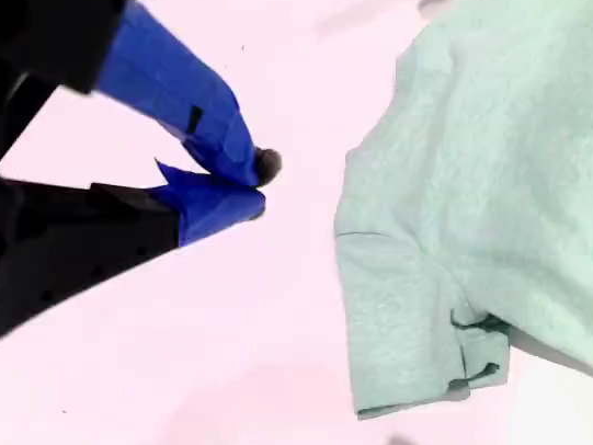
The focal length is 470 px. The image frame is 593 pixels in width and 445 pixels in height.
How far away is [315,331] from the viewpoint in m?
0.217

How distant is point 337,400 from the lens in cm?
19.7

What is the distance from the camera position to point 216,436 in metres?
0.230

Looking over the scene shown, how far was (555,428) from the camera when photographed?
0.148m

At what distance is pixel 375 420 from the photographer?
0.603 feet

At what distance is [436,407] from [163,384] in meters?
0.159

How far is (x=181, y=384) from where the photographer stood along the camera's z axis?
0.850 ft

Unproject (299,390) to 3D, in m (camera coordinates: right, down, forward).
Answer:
(0.001, 0.081, 0.210)

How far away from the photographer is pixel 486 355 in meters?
0.163

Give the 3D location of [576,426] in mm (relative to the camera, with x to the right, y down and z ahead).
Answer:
(83, 67, 145)

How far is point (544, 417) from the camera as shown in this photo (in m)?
0.151

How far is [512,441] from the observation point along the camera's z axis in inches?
6.06

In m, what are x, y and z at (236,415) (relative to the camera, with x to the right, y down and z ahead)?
(-0.028, 0.100, 0.228)
